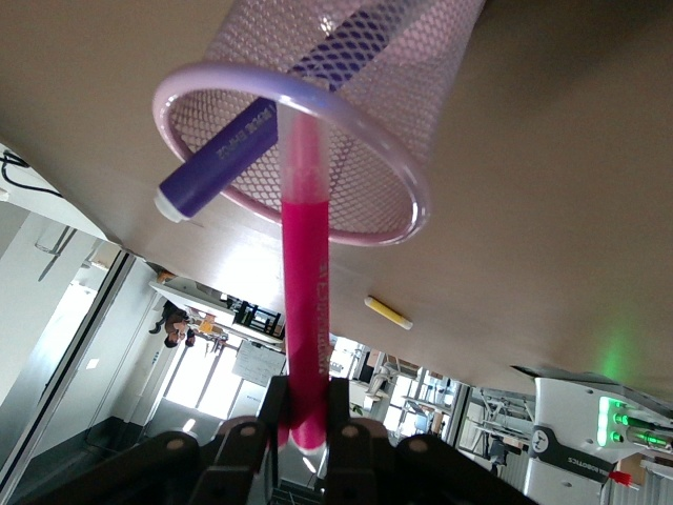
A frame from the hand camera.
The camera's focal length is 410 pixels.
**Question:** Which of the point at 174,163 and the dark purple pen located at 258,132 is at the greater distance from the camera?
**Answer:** I'd go with the point at 174,163.

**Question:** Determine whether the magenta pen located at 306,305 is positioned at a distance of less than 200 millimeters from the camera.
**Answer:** Yes.

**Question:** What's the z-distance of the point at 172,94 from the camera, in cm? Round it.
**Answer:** About 11 centimeters.

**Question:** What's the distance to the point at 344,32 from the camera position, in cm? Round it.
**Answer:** Approximately 11 centimeters.

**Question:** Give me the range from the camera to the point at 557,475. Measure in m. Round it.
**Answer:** Roughly 0.67 meters from the viewpoint.

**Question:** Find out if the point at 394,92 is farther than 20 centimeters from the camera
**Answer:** No.

